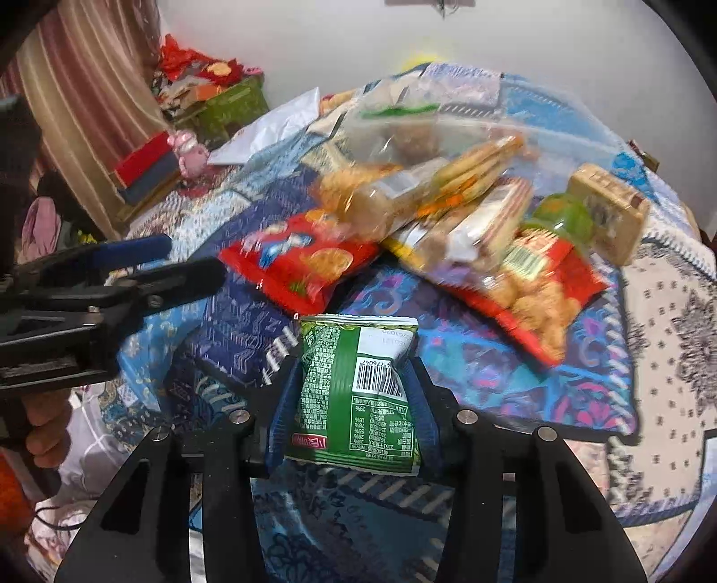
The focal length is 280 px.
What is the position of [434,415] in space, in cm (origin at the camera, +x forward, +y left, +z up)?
(7.7, -2.6, -3.6)

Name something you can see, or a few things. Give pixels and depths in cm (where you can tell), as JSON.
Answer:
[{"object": "red peanut bag", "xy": [537, 278], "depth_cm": 11.5}, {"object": "green snack packet", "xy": [358, 389], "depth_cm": 10.1}, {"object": "small tan box", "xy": [609, 215]}]

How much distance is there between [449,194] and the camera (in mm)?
146

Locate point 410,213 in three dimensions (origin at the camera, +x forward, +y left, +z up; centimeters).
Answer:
(15.9, -3.6, 5.0)

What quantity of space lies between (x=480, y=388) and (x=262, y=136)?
92.8cm

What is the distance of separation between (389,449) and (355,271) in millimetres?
102

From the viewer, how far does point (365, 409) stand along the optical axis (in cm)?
9.7

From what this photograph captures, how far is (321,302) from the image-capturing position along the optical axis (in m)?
0.149

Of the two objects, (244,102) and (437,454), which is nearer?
(437,454)

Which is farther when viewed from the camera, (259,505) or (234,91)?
(234,91)

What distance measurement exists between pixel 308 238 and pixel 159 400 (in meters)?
0.176

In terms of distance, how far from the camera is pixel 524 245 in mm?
127

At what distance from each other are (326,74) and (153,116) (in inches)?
40.82

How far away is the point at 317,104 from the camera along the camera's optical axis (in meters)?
0.731

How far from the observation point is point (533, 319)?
111 mm

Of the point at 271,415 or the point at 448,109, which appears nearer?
the point at 271,415

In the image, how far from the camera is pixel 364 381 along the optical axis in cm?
10.3

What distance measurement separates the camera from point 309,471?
108 mm
